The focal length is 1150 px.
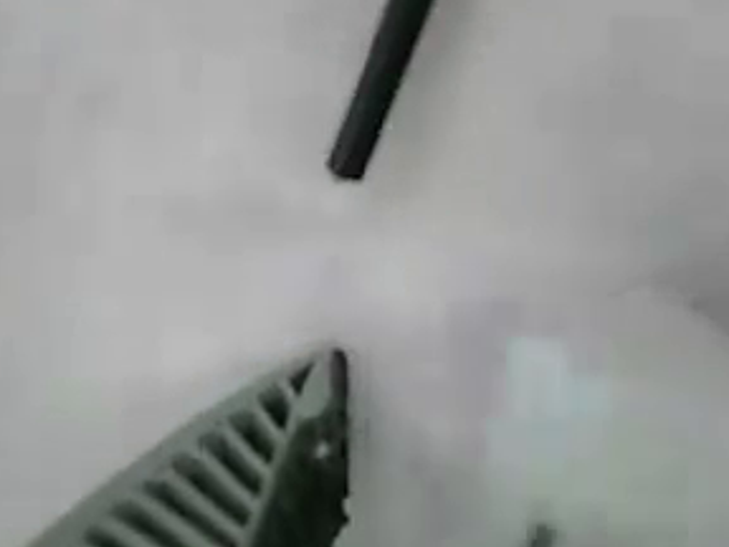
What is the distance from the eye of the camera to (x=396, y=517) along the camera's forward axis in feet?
0.414

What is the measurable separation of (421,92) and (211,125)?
0.061 feet

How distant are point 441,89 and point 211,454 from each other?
0.039 metres

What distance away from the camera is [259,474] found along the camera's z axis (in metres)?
0.106

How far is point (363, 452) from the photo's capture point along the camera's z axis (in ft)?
0.397

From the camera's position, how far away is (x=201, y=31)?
9.5 cm

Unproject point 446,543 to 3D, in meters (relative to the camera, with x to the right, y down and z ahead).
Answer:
(0.009, 0.029, 0.128)

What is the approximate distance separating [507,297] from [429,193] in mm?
14

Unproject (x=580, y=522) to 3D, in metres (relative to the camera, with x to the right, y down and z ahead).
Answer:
(0.021, 0.024, 0.116)

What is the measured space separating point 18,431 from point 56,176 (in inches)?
1.11

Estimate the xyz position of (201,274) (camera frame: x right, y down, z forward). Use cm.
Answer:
(-1.5, 0.0, 10.7)

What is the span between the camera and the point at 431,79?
9.9cm

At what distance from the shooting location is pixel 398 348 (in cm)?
11.3

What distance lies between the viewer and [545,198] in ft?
0.344

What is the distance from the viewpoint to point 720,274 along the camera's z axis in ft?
0.368

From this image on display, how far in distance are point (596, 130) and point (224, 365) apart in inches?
1.65

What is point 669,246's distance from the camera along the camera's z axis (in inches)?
4.31
